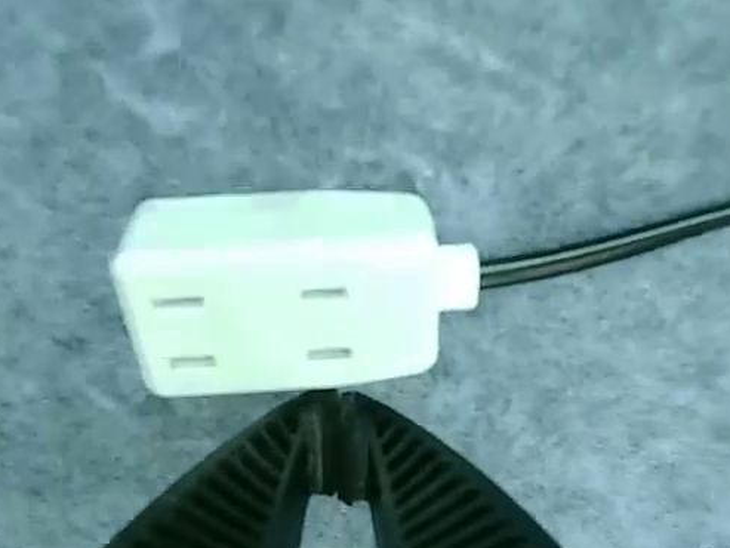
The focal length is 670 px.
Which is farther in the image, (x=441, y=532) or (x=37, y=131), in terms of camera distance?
(x=37, y=131)

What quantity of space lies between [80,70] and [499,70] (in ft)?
0.233

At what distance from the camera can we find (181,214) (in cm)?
12.6

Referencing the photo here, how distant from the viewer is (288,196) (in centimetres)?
12.7

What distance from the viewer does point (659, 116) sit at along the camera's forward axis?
114 mm

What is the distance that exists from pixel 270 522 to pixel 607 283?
81mm

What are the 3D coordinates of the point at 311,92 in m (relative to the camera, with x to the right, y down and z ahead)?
(-0.009, -0.031, 0.116)

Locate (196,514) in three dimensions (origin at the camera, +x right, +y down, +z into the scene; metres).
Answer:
(-0.024, 0.034, 0.094)

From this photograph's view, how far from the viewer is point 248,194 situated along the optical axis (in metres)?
0.128

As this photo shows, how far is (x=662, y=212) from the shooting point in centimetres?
12.4

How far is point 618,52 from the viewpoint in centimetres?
10.9

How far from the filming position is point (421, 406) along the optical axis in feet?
0.507

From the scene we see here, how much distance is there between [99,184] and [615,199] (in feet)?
0.316

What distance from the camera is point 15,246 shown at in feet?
0.445

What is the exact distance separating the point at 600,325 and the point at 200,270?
0.083 metres

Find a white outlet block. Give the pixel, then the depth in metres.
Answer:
(277, 292), 0.124 metres

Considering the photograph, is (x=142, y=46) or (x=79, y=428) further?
(x=79, y=428)

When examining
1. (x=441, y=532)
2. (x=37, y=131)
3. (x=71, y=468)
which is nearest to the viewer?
(x=441, y=532)

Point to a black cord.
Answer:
[652,234]
